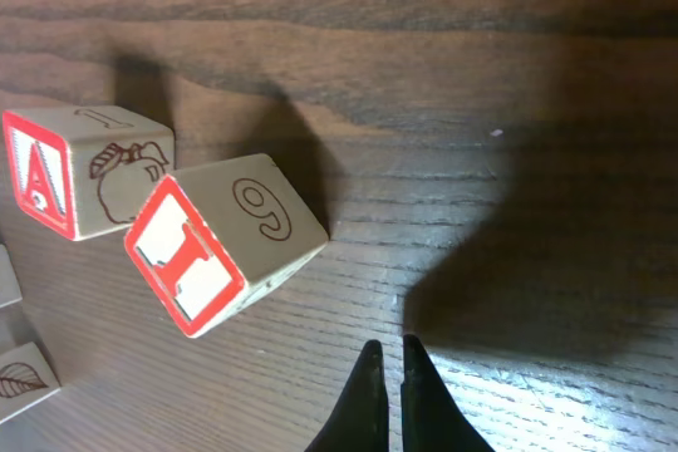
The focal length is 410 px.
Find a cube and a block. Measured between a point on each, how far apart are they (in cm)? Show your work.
Cube: at (0, 284), depth ~ 19.8 cm
Block: at (226, 232), depth ~ 8.4 cm
Difference in the image plane ~ 15.7 cm
Depth difference = 19.8 - 8.4 = 11.4 cm
Total distance = sqrt(difference in the image plane**2 + depth difference**2) = sqrt(15.7**2 + 11.4**2) = 19.4 cm
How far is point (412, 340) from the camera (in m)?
0.09
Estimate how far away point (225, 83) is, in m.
0.11
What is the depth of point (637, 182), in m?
0.07
